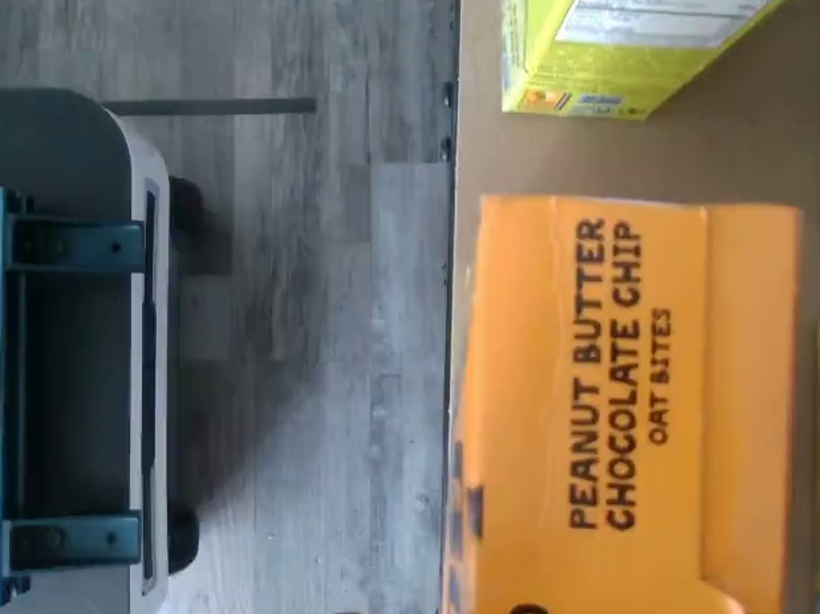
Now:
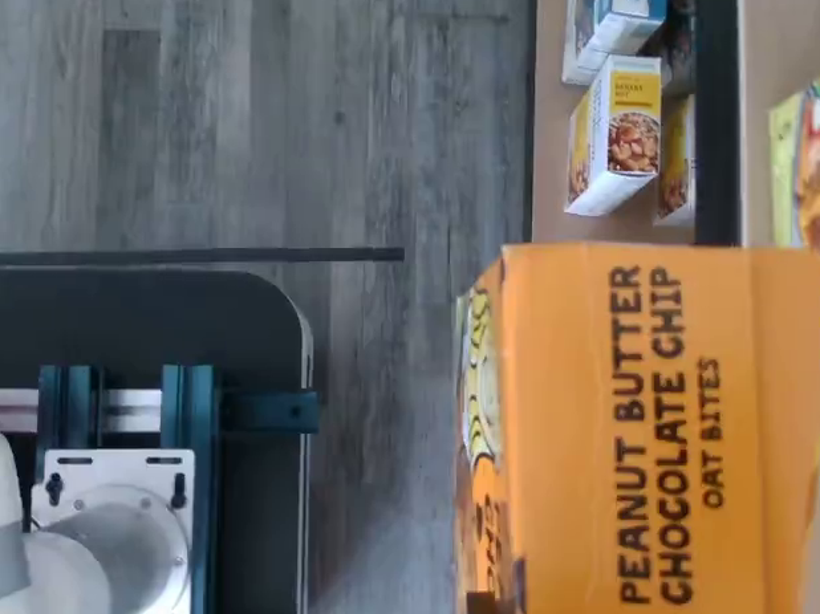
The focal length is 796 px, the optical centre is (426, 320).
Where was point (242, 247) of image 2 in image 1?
[135, 99]
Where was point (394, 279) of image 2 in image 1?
[305, 133]
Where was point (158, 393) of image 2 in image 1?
out of view
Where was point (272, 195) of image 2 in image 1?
[168, 40]
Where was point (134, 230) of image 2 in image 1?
[19, 83]
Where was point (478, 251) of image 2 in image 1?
[401, 102]
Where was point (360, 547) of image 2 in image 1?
[269, 428]
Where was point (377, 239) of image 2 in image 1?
[285, 88]
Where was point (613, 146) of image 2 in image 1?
out of view
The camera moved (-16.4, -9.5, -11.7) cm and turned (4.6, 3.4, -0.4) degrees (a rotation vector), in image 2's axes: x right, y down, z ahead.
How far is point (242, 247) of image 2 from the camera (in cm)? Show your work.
In image 1: (135, 99)
Lens distortion: small
Corrected for the turn = (135, 99) rotated by (-4.6, -3.4, 0.4) degrees = (88, 160)
Disparity in x = 88 - 242 = -154 px
Pixels from centre = 88 - 426 = -338 px
Depth = (focal length × move right - pixels from centre × move ahead) / disparity = (796 × (-16.4) - (-338) × (-11.7)) / (-154) = (-13054.4 - 3954.6) / (-154) = -17009 / (-154) = 110.4 cm
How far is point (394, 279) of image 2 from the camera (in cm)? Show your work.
In image 1: (305, 133)
Lens distortion: small
Corrected for the turn = (305, 133) rotated by (-4.6, -3.4, 0.4) degrees = (260, 197)
Disparity in x = 260 - 394 = -134 px
Pixels from centre = 260 - 426 = -166 px
Depth = (focal length × move right - pixels from centre × move ahead) / disparity = (796 × (-16.4) - (-166) × (-11.7)) / (-134) = (-13054.4 - 1942.2) / (-134) = -14996.6 / (-134) = 111.9 cm
